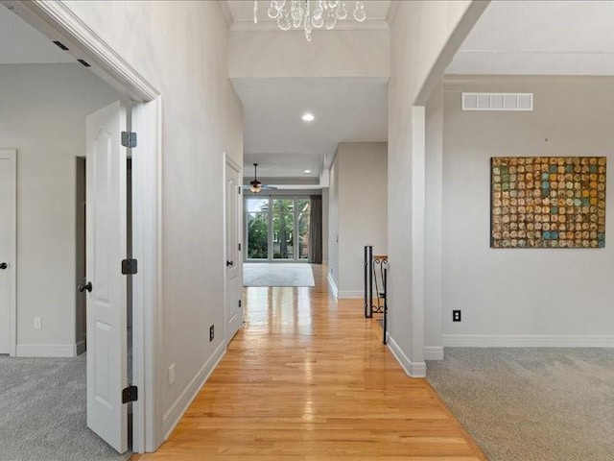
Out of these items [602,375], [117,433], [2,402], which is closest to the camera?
[117,433]

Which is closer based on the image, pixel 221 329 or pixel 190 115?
pixel 190 115

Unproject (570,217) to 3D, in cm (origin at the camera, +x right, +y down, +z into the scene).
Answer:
(295, -15, 371)

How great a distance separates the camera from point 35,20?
1.23m

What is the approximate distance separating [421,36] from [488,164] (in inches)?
69.7

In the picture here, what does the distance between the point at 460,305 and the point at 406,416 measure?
177 centimetres

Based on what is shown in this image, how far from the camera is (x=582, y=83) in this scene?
372cm

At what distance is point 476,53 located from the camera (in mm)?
3307

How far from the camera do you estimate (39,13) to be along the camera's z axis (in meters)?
1.19

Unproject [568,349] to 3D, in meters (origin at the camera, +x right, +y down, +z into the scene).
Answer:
(2.87, 1.30, 3.63)

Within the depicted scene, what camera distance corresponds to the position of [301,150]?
6.88 metres

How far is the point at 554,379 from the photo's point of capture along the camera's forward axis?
289 centimetres

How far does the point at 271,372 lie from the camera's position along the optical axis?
3039 millimetres

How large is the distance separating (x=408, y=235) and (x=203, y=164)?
6.37 feet

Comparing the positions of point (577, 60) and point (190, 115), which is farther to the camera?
point (577, 60)

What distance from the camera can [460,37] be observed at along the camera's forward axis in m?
2.07

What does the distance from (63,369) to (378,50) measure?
4527 millimetres

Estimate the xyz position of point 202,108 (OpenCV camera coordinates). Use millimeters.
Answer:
(-896, -1052, 2844)

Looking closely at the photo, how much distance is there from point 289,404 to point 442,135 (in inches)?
118

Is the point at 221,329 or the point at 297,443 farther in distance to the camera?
the point at 221,329

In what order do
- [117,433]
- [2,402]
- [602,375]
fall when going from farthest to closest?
[602,375] → [2,402] → [117,433]

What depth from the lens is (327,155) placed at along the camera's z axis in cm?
765

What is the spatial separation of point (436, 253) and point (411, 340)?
920mm
